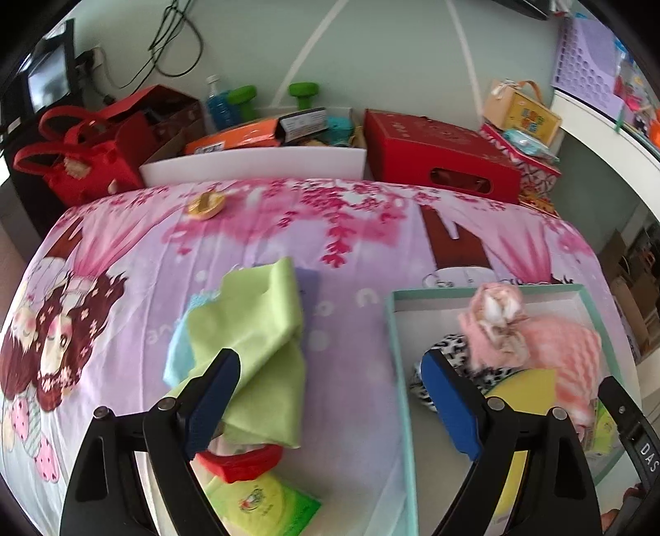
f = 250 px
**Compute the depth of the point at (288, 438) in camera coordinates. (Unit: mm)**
127

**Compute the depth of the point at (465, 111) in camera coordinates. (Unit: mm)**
515

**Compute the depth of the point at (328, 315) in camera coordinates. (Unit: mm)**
216

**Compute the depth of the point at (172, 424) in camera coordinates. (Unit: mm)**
58

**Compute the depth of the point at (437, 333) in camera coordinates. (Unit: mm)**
205

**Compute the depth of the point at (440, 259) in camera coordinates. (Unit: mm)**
265

